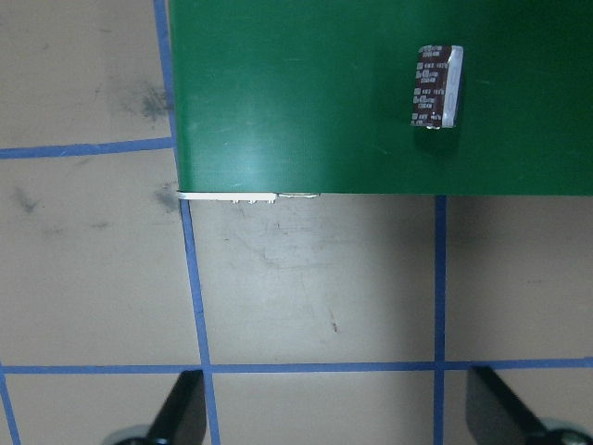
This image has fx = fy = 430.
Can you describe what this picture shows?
A small dark brown cylinder with pale printing lies on a green board, which sits on a pale surface marked with blue lines, with dark gripper tips at the bottom edge.
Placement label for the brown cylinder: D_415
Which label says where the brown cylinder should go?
D_415
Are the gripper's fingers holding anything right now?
No, there is nothing between the gripper's fingers.
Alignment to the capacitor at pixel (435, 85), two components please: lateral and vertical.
right 8.2 cm and up 13.8 cm
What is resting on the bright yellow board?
The board is green, not yellow; a small brown cylinder is on it.
